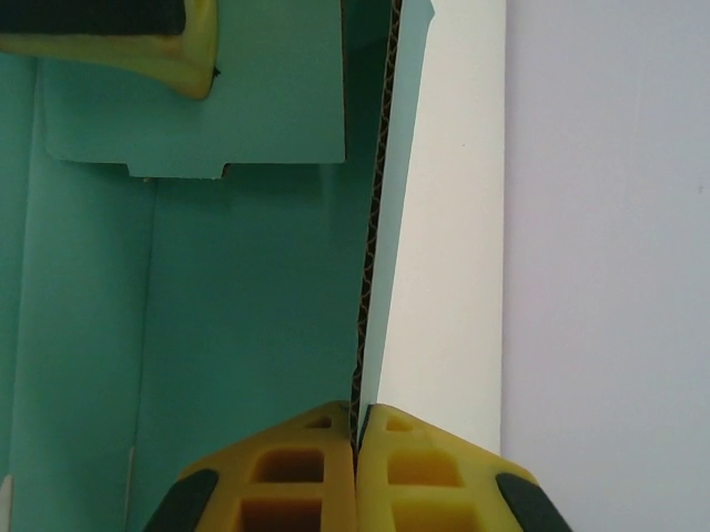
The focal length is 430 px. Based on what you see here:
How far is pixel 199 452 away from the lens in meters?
0.155

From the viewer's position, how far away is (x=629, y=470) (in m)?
0.508

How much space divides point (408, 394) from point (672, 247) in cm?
27.8

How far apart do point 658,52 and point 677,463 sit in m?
0.420

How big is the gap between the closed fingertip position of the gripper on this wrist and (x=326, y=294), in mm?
50

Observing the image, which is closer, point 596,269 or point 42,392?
point 42,392

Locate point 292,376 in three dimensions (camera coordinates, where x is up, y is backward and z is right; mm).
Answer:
(-36, -140, -21)

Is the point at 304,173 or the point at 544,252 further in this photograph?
the point at 544,252

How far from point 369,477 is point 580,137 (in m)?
0.444

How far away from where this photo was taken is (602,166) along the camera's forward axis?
41.2 centimetres

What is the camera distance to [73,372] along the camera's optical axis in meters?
0.140

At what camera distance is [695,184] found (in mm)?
368

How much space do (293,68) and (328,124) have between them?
0.053ft

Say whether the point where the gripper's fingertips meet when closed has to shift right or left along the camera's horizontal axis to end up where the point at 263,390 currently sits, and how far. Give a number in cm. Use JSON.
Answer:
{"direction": "left", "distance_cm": 3.2}

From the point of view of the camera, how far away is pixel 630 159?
395mm

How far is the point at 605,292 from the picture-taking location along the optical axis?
448 mm

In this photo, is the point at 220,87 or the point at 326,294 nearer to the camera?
the point at 220,87

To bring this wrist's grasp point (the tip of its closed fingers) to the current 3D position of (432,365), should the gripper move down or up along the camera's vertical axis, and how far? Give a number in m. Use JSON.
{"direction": "down", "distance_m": 0.052}

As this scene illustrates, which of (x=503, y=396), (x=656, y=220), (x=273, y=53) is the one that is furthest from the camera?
(x=503, y=396)

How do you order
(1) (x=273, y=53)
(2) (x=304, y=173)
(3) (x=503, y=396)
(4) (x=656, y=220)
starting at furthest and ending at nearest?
(3) (x=503, y=396) → (4) (x=656, y=220) → (2) (x=304, y=173) → (1) (x=273, y=53)

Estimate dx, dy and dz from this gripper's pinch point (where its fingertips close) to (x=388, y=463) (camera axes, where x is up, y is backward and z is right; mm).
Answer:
(4, 24, 4)

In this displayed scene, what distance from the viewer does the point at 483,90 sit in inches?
15.77

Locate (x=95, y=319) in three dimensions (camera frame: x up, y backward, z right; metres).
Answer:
(-0.018, -0.143, -0.087)

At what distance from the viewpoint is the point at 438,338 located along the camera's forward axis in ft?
1.266

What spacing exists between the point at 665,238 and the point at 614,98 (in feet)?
0.450

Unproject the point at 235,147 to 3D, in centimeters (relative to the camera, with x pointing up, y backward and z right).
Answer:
(3.1, -11.4, -3.2)

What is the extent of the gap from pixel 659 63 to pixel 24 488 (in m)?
0.487
